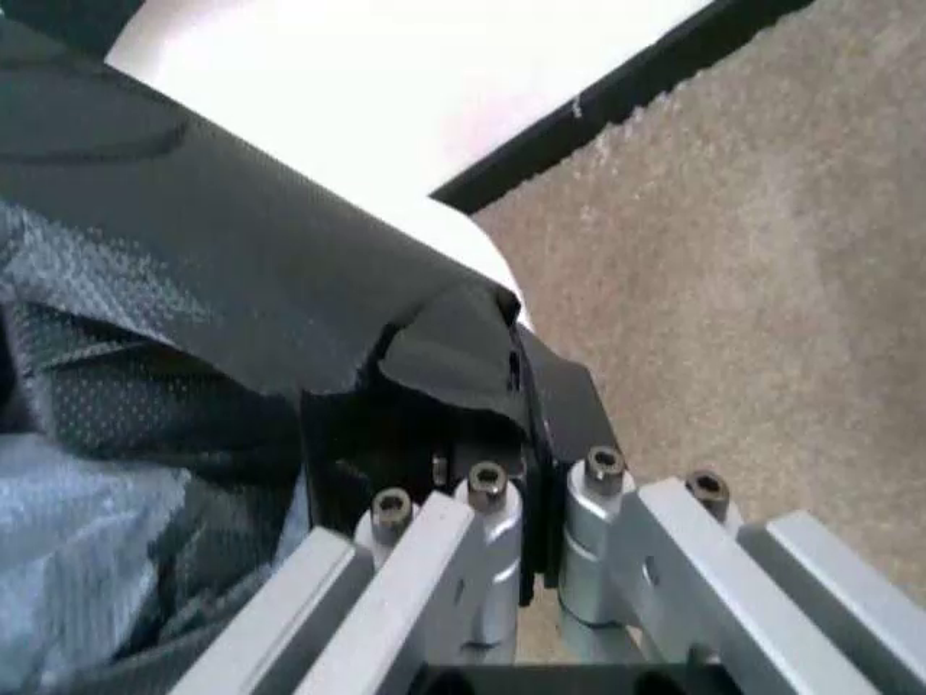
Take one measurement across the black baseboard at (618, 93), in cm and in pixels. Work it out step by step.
Real span ≈ 4.3 cm
Opposite edges: (607, 75), (630, 112)
Apparent span = √((630 - 607)² + (112 - 75)²) = 44 px
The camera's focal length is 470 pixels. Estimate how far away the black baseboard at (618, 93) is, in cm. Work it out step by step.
Distance = focal length · real span / apparent span = 470 · 4.3 / 44 = 45.9 cm
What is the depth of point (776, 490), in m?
0.362
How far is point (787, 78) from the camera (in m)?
0.414
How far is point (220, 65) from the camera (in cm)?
41.2
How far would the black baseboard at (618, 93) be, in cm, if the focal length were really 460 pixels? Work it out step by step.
Distance = focal length · real span / apparent span = 460 · 4.3 / 44 = 45.0 cm
